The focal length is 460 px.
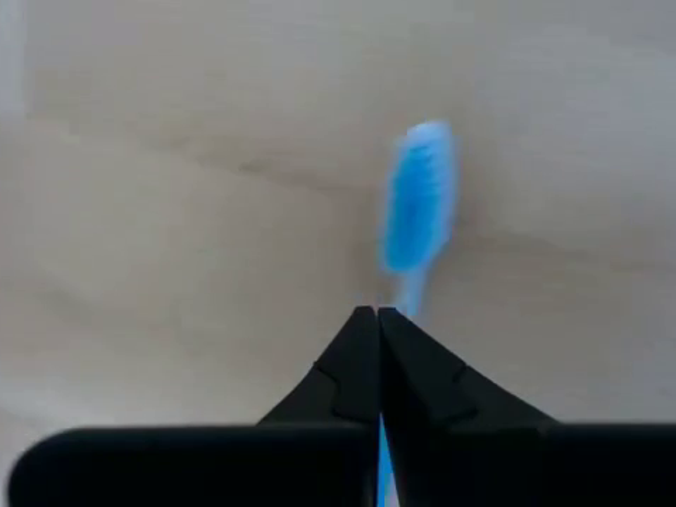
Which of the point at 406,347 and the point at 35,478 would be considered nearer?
the point at 35,478

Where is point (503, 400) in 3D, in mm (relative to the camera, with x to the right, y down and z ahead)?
(23, 20, 63)

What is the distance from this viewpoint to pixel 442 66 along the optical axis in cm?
9.9

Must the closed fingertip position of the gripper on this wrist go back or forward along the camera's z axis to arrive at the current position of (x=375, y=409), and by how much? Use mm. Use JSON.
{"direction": "back", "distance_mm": 48}

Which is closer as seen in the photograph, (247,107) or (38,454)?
(38,454)

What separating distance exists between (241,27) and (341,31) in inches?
0.90

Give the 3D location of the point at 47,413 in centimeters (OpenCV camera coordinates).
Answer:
(-9.1, 5.0, 14.2)

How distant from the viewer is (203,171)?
113 millimetres

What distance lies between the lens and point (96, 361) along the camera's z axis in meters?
0.134

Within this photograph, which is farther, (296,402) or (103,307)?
(103,307)

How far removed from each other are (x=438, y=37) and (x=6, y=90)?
0.108 metres

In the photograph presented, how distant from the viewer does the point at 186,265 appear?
0.121m

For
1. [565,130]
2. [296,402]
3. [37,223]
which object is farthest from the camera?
[37,223]

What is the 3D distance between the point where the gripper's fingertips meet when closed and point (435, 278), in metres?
0.018

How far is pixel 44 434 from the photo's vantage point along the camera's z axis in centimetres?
14.5

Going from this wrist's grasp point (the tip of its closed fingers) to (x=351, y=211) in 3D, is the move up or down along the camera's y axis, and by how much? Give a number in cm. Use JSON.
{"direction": "up", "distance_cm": 2.8}

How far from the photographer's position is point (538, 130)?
0.327 ft

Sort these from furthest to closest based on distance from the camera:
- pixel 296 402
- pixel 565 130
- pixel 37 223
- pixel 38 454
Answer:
1. pixel 37 223
2. pixel 565 130
3. pixel 296 402
4. pixel 38 454

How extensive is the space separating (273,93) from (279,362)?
0.070m

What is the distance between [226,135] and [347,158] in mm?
30

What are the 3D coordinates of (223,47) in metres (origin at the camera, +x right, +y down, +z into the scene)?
(-0.026, -0.048, 0.104)

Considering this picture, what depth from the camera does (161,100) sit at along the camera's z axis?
0.110 meters

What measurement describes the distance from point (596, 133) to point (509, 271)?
0.117 ft

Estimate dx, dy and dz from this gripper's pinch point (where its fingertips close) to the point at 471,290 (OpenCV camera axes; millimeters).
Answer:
(22, -8, 3)

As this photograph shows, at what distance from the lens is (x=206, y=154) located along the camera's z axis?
0.112 meters

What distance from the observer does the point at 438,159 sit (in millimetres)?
104

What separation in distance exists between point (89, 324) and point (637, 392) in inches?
5.82
